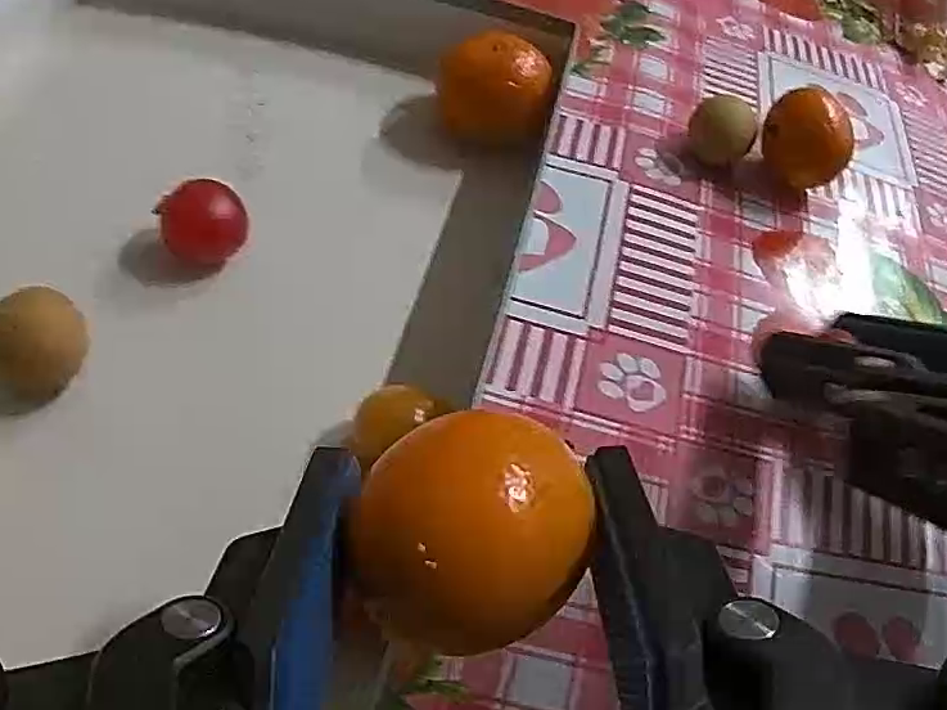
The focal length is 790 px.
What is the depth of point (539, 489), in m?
0.10
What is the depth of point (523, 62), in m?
0.25
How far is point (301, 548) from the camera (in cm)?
9.1
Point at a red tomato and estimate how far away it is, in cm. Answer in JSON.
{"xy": [203, 224], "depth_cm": 20.2}
